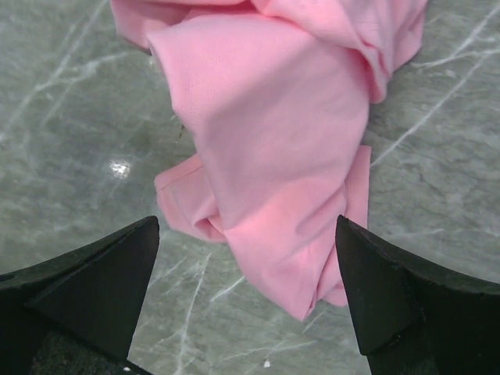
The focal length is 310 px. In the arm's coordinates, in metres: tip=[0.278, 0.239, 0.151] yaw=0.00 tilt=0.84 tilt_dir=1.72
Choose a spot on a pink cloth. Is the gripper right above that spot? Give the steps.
Pink cloth: pixel (275, 80)
Where the gripper would land: (269, 203)
Error right in the picture ≈ 0.012 m
Error up in the picture ≈ 0.076 m
Picture right, in the arm's axes = (cos(yaw), sin(yaw)) = (cos(0.00), sin(0.00)) = (1.000, 0.000)
Picture up, in the arm's axes = (-sin(yaw), cos(yaw)) = (0.000, 1.000)
Move = error right * picture right + error up * picture up = 0.012 * (1.000, 0.000) + 0.076 * (0.000, 1.000) = (0.012, 0.076) m
Target = tip + move = (0.278, 0.239) + (0.012, 0.076) = (0.290, 0.315) m
Length of the move = sqrt(0.012^2 + 0.076^2) = 0.077 m
Lined up (within 0.02 m)? 0.077 >= 0.02, so no
